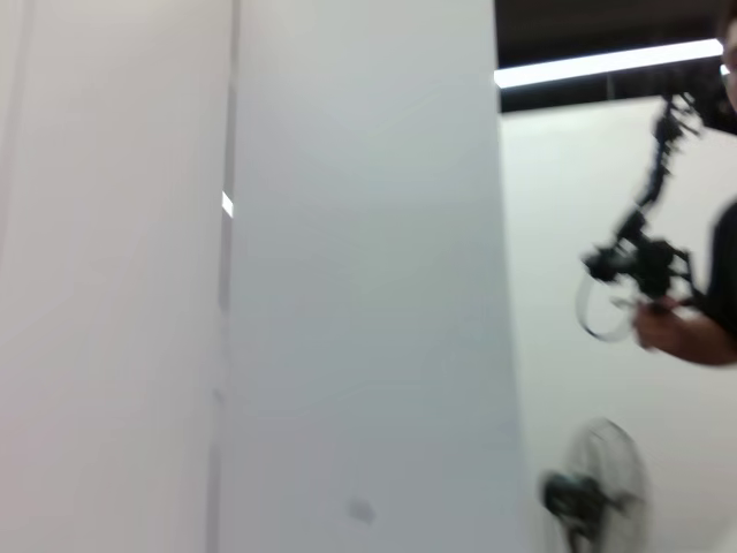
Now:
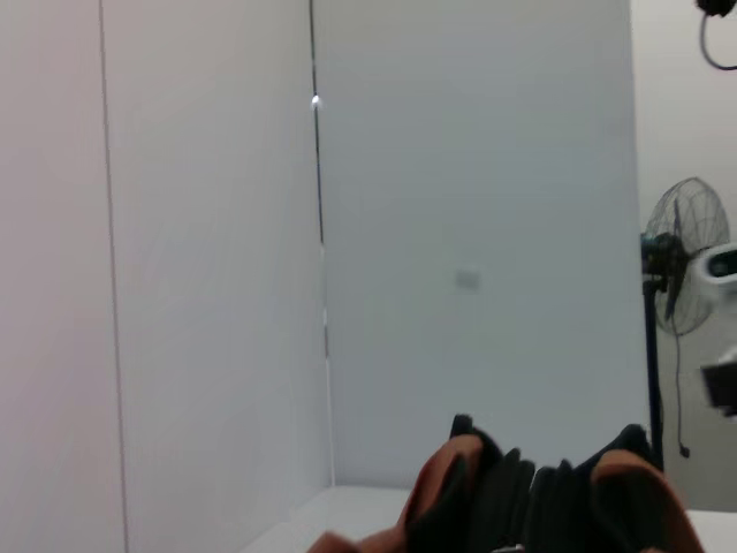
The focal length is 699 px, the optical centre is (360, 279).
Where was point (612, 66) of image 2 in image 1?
[500, 311]
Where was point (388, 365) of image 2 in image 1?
out of view
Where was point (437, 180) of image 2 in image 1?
[337, 402]
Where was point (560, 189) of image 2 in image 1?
[453, 421]
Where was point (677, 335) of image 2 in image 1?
out of view
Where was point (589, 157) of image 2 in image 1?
[480, 392]
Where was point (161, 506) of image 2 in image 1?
out of view
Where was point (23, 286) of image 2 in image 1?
out of view
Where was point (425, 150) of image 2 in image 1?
[328, 372]
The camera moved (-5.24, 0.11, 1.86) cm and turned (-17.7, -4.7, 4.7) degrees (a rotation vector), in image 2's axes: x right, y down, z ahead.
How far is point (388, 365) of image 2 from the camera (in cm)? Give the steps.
Same point in image 1: out of view, so can't triangulate
Estimated depth ~ 93.7 cm
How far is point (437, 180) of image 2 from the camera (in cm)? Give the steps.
Same point in image 1: (337, 402)
Lens distortion: small
With the camera's turn undone = (337, 402) rotated by (17.7, 4.7, -4.7) degrees = (396, 183)
Shift in x = 396 - 437 = -41 px
Pixels from centre = 396 - 360 = 36 px
Depth = (focal length * move right - pixels from centre * move ahead) / shift = (699 * (-5.24) - 36 * 1.86) / (-41) = (-3662.76 - 66.96) / (-41) = -3729.72 / (-41) = 91.0 cm
